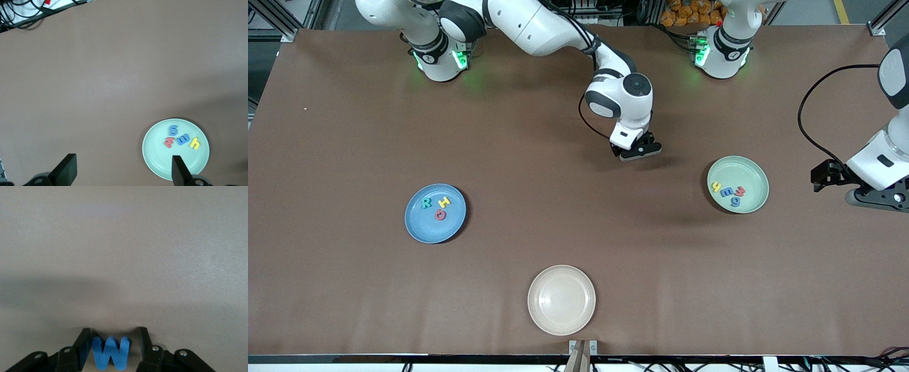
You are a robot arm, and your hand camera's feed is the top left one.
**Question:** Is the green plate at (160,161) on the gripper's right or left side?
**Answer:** right

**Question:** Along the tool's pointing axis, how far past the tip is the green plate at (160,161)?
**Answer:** 35.0cm

